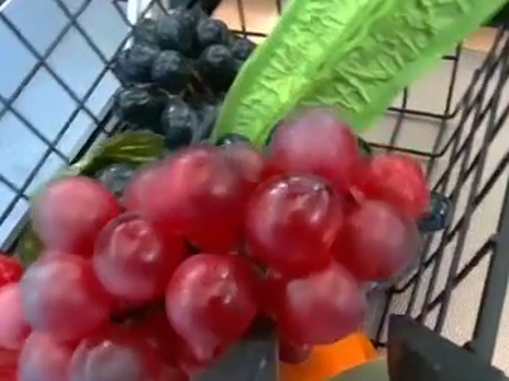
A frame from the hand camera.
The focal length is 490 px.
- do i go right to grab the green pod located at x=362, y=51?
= yes
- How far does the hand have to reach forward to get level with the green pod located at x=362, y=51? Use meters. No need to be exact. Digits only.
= 0.11
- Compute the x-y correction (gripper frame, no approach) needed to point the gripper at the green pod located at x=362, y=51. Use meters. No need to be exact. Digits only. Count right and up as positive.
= (0.02, 0.07)
